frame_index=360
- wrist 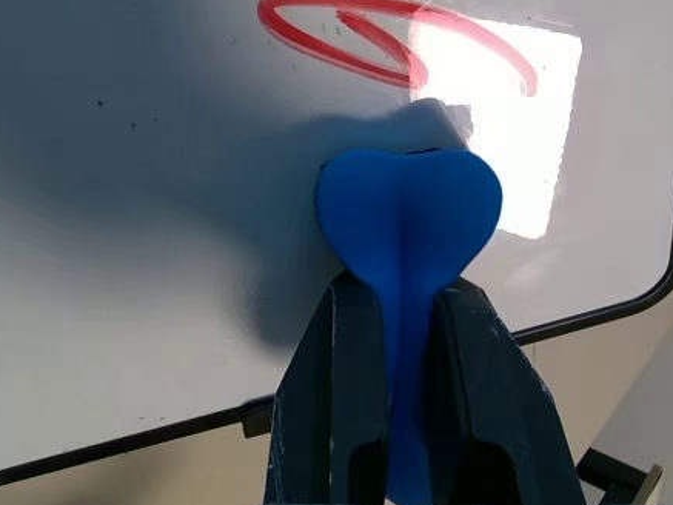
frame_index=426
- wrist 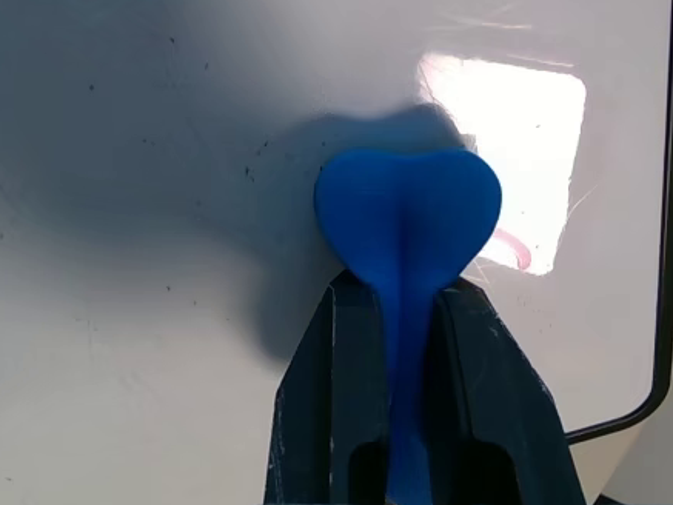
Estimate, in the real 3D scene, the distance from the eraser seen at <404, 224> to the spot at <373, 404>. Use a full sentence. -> The spot at <373, 404> lies at a distance from the eraser seen at <404, 224> of about 38 mm.
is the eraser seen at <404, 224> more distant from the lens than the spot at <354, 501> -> yep
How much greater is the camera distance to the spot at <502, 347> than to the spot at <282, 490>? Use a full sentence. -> Relative to the spot at <282, 490>, the spot at <502, 347> is further back by 21 mm.
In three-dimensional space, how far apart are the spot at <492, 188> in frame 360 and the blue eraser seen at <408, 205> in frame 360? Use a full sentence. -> The spot at <492, 188> in frame 360 and the blue eraser seen at <408, 205> in frame 360 are 15 mm apart.
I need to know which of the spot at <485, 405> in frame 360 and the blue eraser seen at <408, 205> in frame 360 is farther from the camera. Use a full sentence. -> In terms of distance to the camera, between the spot at <485, 405> in frame 360 and the blue eraser seen at <408, 205> in frame 360 the larger belongs to the blue eraser seen at <408, 205> in frame 360.
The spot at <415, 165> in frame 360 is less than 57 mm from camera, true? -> nope
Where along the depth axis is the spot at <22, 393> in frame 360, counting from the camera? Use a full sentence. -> The spot at <22, 393> in frame 360 is at a depth of 137 mm.
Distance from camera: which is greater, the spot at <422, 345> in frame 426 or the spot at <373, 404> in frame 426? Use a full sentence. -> Out of the spot at <422, 345> in frame 426 and the spot at <373, 404> in frame 426, the one further from the camera is the spot at <422, 345> in frame 426.
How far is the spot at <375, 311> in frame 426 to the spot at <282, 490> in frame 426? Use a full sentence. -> distance from the spot at <375, 311> in frame 426 to the spot at <282, 490> in frame 426 is roughly 37 mm
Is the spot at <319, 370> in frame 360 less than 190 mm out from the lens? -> yep
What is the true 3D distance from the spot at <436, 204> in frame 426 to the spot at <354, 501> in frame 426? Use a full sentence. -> The actual distance between the spot at <436, 204> in frame 426 and the spot at <354, 501> in frame 426 is close to 54 mm.
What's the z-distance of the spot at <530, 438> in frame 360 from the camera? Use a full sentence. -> The estimated depth of the spot at <530, 438> in frame 360 from the camera is 78 mm.
